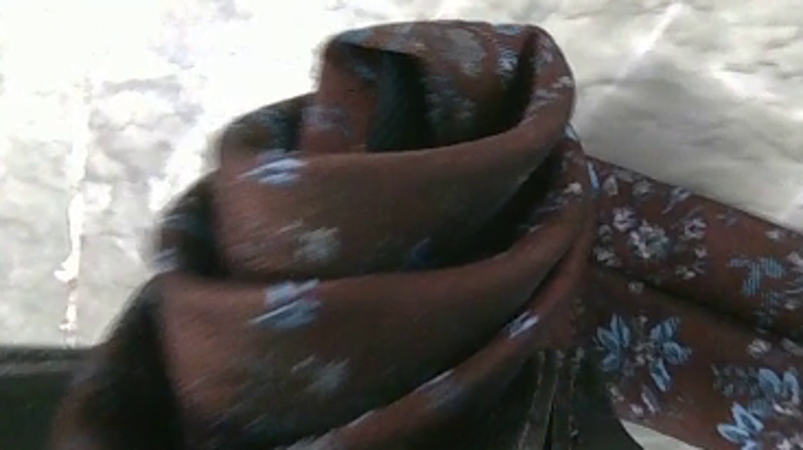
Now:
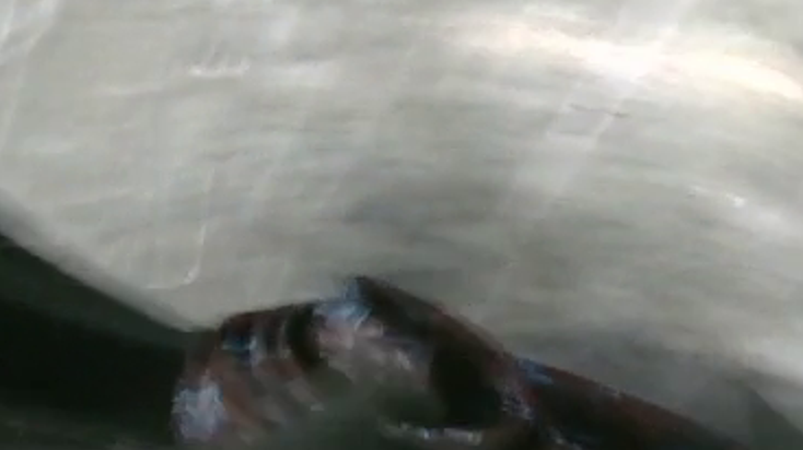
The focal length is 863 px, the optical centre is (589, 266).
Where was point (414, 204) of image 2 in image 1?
hidden
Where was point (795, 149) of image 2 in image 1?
out of view
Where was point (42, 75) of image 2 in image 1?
out of view
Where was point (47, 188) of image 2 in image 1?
out of view
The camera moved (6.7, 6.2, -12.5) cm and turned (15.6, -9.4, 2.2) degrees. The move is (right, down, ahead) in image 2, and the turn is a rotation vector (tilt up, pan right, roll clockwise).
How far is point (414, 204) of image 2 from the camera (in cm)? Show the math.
Match in image 1: hidden, so can't triangulate
Depth ≈ 29.8 cm
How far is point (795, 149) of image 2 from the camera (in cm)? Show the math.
Match in image 1: out of view, so can't triangulate
Depth ≈ 24.0 cm
